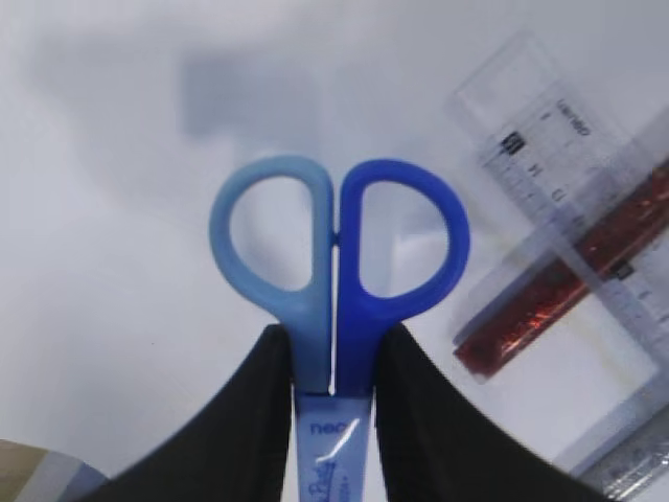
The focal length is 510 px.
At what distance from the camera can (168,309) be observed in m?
0.194

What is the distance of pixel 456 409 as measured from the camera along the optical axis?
0.082 metres

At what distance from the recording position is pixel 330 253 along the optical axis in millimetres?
108

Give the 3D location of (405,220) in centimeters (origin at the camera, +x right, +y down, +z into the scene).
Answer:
(2.3, -0.4, 16.9)

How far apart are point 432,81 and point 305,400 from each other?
0.326ft

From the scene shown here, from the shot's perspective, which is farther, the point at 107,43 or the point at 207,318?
the point at 207,318

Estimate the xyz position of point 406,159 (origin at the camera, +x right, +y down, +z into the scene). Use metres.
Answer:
(0.022, -0.023, 0.163)

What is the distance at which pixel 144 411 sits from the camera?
21.0cm

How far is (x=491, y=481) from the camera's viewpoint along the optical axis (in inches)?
2.47

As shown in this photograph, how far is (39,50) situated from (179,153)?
5.7 centimetres

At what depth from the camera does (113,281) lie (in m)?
0.194

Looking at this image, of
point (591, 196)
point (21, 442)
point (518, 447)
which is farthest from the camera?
point (21, 442)

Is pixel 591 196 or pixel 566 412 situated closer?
pixel 591 196

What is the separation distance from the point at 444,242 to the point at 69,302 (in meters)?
0.144

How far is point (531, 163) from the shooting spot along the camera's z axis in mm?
146

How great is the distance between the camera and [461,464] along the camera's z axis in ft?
0.219

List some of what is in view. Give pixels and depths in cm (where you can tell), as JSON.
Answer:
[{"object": "blue scissors", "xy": [335, 235], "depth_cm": 10.9}, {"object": "red glue stick", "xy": [570, 283], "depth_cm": 15.6}, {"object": "clear ruler", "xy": [554, 146]}]

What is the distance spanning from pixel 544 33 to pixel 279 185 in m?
0.092
